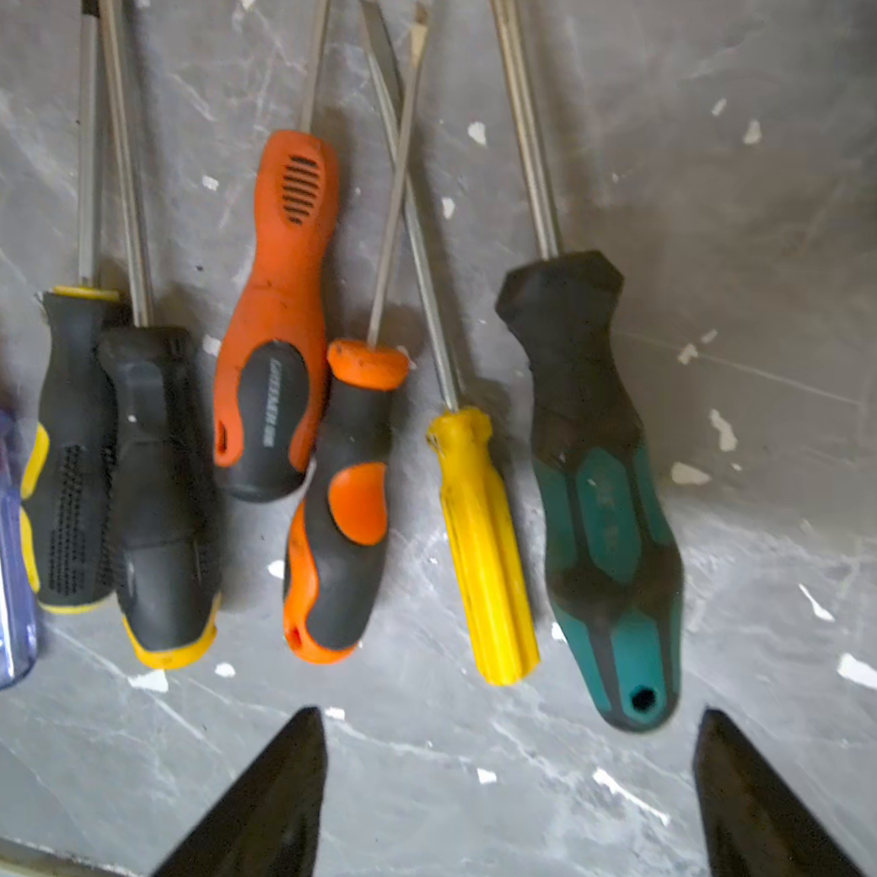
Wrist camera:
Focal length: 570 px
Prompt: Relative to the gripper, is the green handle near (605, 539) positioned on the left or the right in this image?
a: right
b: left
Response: a: right

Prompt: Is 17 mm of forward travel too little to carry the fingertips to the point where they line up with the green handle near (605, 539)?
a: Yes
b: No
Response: a: Yes

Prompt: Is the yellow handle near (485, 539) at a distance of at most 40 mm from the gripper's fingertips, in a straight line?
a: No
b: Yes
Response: a: No

